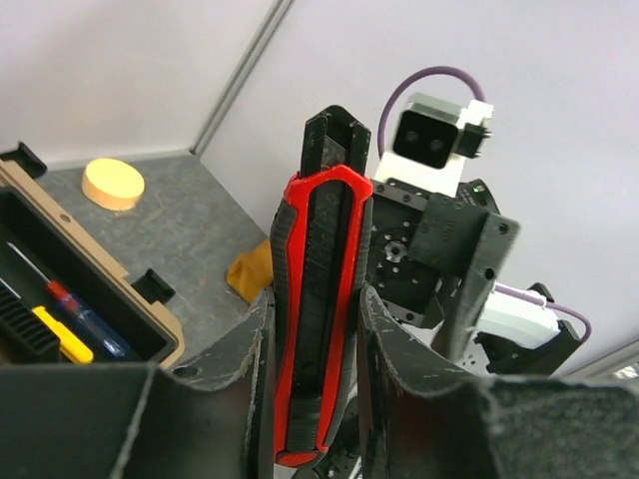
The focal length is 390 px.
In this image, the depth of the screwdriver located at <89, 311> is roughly 45 centimetres.
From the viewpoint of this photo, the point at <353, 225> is 13 centimetres away.
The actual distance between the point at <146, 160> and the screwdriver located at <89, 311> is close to 56 centimetres.
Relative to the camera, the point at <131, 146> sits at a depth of 90 centimetres.
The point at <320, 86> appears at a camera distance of 89 centimetres.
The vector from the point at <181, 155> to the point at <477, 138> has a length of 91 centimetres.
